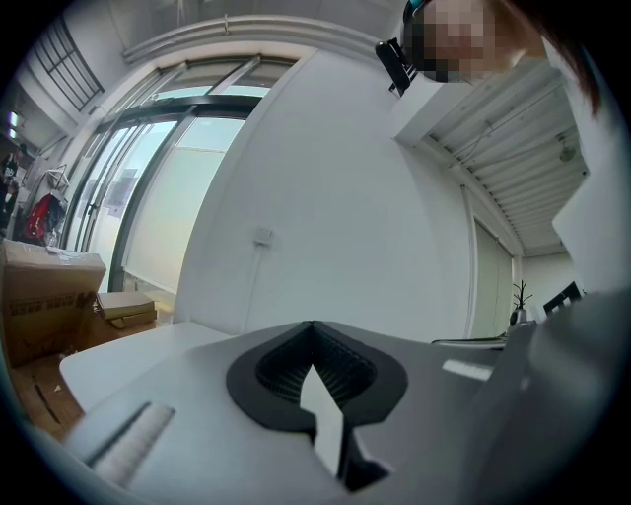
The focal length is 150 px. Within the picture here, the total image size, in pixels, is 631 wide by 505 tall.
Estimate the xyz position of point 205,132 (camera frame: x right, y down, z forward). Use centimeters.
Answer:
(-111.2, -121.3, 110.6)

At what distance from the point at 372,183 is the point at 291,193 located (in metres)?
0.553

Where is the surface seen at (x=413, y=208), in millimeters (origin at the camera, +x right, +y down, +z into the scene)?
(763, -300, 967)

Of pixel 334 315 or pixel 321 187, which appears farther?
pixel 321 187

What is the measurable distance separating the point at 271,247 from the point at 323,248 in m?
0.267

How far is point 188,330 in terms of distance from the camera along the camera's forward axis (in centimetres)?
47.9

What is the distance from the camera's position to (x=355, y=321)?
29.02 inches

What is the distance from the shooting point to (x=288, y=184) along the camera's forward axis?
0.790 meters

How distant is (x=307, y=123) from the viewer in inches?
35.61

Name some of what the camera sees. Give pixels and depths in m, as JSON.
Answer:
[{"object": "white wall", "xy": [324, 178], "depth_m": 0.844}]

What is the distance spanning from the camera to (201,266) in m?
0.627

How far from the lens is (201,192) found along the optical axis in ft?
3.283

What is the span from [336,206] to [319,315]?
599mm

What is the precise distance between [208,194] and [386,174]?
1179 mm

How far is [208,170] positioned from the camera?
104.3cm

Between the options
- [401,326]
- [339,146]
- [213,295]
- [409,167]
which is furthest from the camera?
[409,167]

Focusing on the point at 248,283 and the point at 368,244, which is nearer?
the point at 248,283

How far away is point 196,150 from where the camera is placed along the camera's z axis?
3.463 ft
